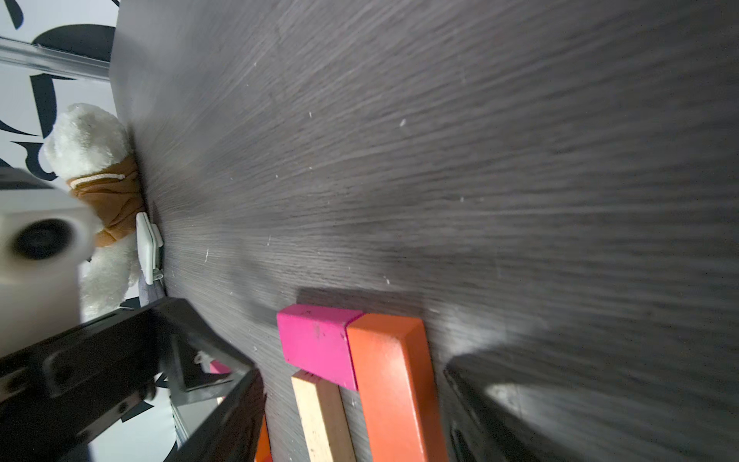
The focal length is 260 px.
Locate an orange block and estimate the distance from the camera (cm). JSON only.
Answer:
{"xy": [396, 384], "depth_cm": 9.2}

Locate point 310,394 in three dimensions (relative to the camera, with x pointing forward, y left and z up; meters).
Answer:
(0.136, 0.024, -0.079)

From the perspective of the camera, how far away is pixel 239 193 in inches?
7.43

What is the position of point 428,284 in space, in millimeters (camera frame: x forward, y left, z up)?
(94, -26, -18)

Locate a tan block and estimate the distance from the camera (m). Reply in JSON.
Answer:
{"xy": [320, 420], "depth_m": 0.133}

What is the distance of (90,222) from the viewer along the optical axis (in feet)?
0.385

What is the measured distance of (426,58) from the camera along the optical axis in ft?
0.266

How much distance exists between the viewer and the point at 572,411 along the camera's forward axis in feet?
0.229

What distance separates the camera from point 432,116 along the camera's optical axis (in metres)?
0.083

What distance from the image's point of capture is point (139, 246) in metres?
0.434

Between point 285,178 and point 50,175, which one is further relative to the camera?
point 50,175

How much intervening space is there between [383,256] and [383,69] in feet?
0.212

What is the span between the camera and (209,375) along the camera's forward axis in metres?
0.177

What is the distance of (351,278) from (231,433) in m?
0.069

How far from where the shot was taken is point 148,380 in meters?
0.169

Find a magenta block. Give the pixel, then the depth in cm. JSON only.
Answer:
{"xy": [316, 340], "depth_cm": 12.4}

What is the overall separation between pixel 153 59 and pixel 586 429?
443mm

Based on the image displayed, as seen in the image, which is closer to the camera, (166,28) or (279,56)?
(279,56)

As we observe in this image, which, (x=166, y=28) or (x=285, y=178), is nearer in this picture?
(x=285, y=178)

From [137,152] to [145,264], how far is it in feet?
0.637
